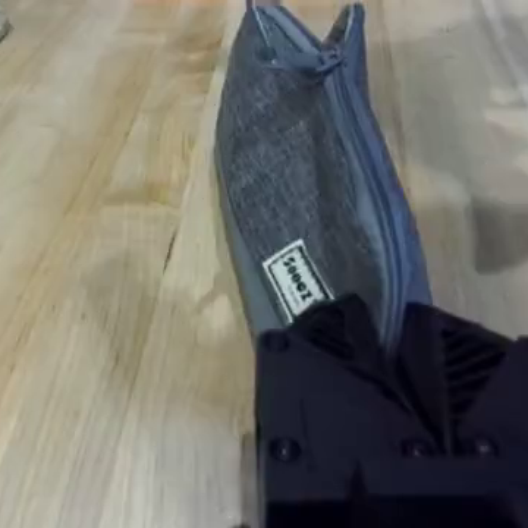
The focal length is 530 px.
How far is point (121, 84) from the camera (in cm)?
39.7
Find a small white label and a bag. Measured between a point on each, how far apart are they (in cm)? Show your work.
Small white label: at (295, 277), depth ≈ 21.3 cm
Bag: at (320, 229), depth ≈ 21.0 cm
Offset across the image ≈ 2.1 cm
Depth offset = 21.3 − 21.0 = 0.3 cm
Straight-line distance = √(offset across the image² + depth offset²) = √(2.1² + 0.3²) = 2.1 cm
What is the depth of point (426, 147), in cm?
34.8
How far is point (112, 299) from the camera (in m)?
0.268
